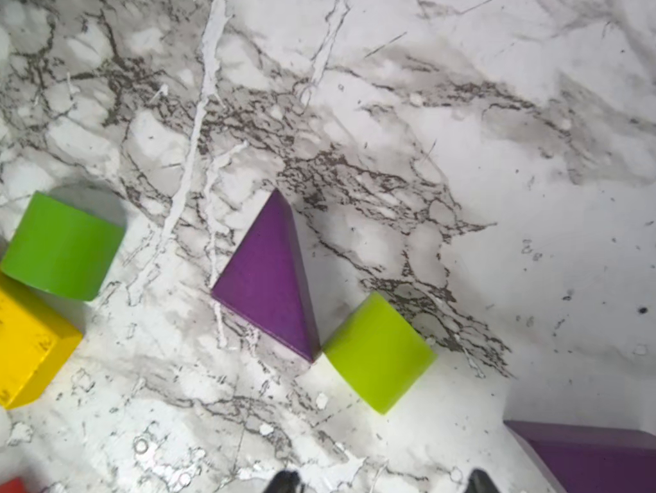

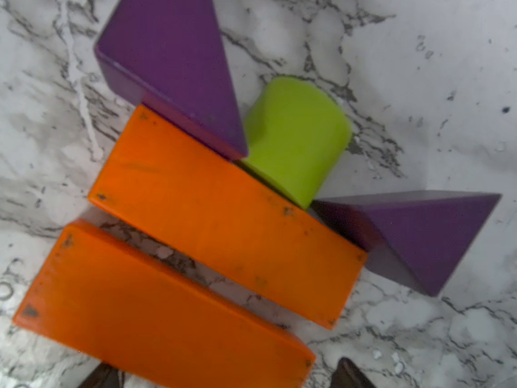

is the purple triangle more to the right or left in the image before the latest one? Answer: right
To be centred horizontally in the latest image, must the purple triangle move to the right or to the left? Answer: right
